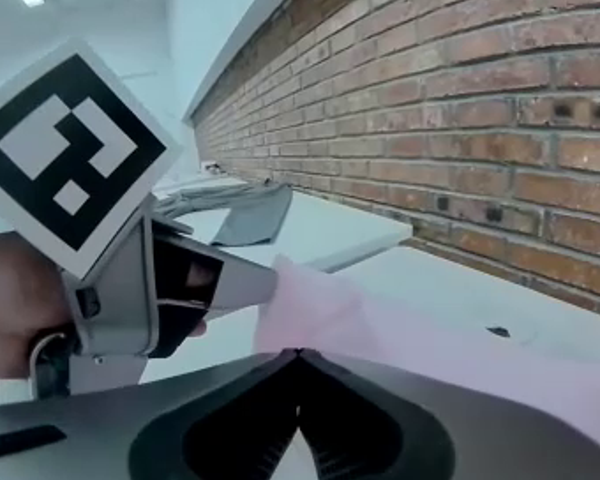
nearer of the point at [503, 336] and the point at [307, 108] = point at [503, 336]
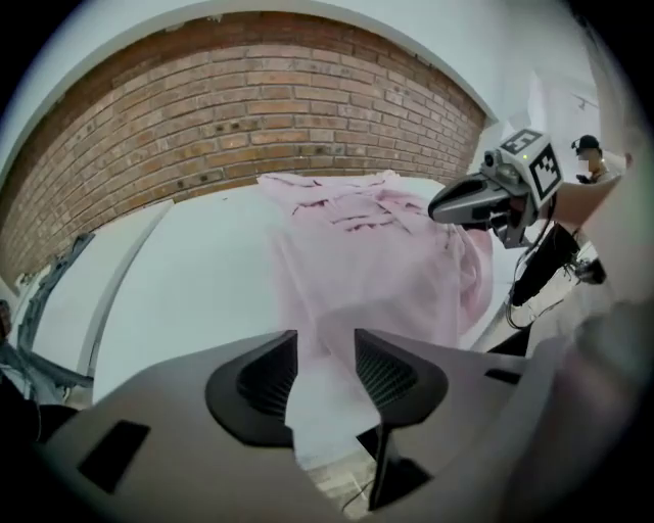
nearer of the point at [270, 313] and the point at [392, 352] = point at [392, 352]
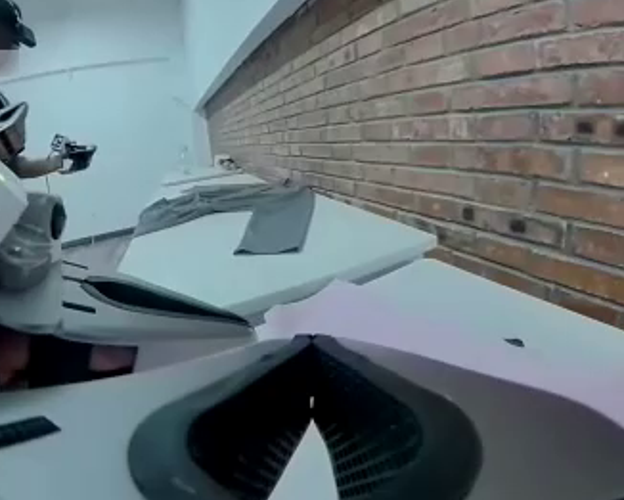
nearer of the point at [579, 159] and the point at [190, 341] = point at [190, 341]
